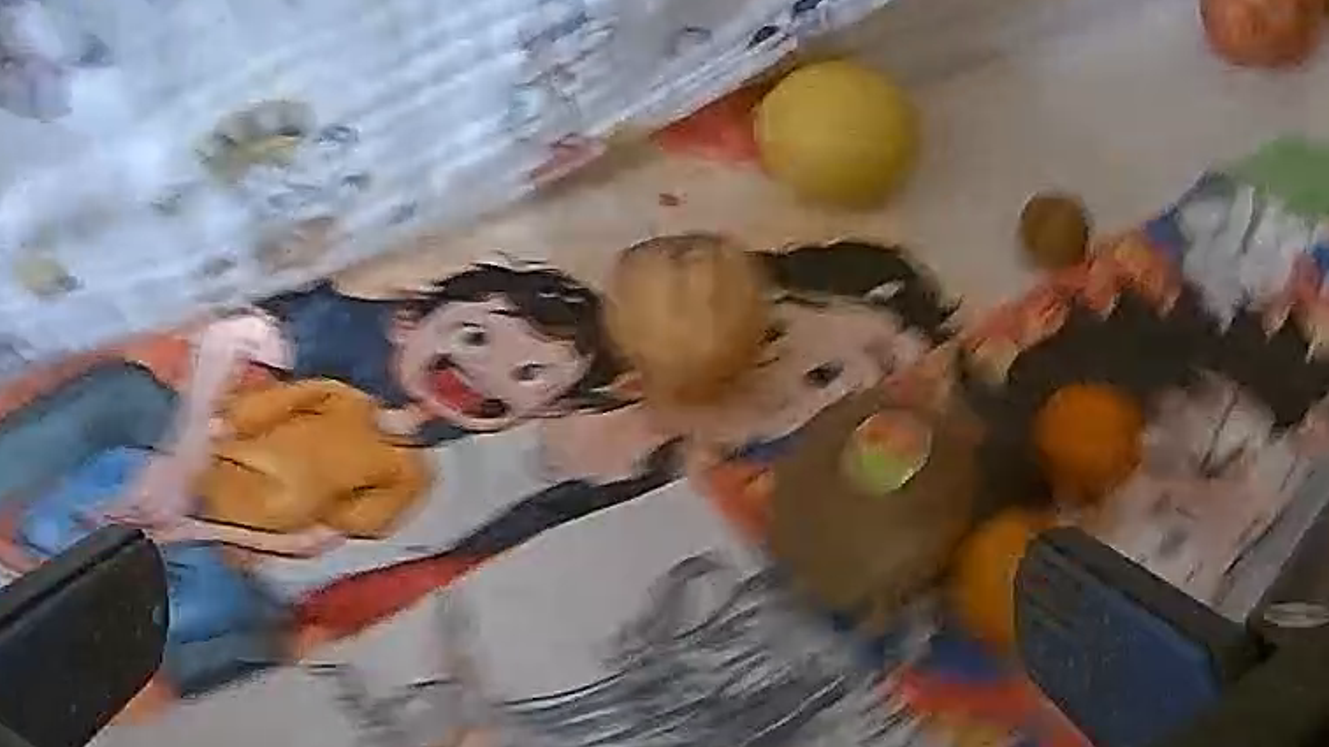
> Could you tell me the width of the yellow round fruit near [834, 132]?
5.8 centimeters
> The orange fruit near [1087, 435] and the yellow round fruit near [834, 132]: which is further from the camera?
the yellow round fruit
